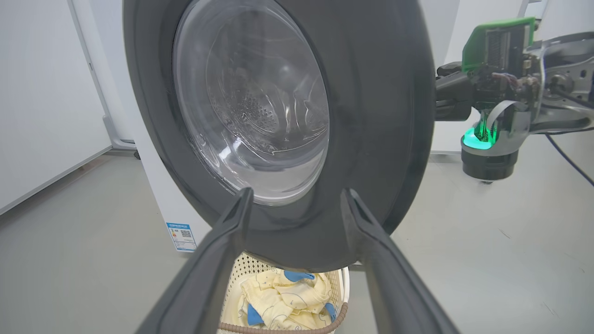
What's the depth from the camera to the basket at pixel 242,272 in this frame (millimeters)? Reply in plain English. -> From the lens, the basket at pixel 242,272 is about 547 mm away.
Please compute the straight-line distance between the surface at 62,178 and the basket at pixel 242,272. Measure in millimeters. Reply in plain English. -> Between the surface at 62,178 and the basket at pixel 242,272, the distance is 1102 mm.
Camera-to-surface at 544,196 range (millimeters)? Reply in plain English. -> Seen from the camera, the surface at 544,196 lies at a depth of 830 mm.
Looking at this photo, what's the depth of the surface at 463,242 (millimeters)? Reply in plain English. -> The camera depth at the surface at 463,242 is 664 mm.
